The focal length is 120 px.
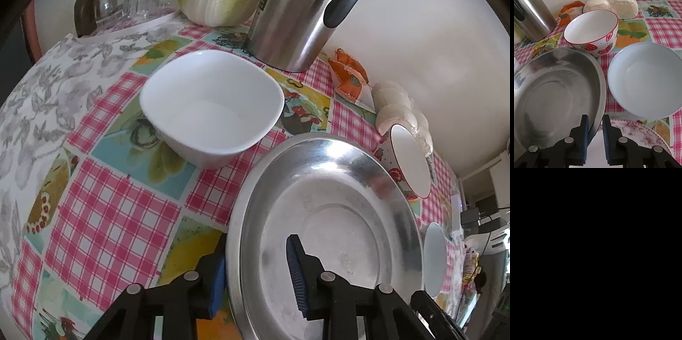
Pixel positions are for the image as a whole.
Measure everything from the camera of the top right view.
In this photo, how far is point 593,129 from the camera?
114 millimetres

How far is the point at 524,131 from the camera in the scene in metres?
0.168

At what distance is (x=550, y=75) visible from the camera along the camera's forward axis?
0.215 meters

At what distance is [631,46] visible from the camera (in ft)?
0.532

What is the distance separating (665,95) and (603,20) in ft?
0.616

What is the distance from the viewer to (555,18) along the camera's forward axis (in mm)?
411

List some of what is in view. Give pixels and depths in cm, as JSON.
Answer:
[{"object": "steel thermos jug", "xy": [528, 9], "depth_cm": 25.4}]

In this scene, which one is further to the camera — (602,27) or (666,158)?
(602,27)

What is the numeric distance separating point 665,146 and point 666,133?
0.117 ft

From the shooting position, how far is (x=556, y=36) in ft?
1.081

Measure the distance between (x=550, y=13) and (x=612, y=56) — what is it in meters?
0.305

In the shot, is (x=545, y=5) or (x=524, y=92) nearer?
(x=524, y=92)

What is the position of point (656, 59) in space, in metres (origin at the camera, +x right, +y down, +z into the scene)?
(0.090, -0.037, 0.158)

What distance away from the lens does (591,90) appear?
170 millimetres

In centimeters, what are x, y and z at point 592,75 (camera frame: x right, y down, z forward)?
(-0.8, -1.2, 16.6)

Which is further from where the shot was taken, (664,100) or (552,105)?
(552,105)

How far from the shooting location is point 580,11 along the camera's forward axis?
0.312 m

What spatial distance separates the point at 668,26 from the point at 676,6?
0.161 meters
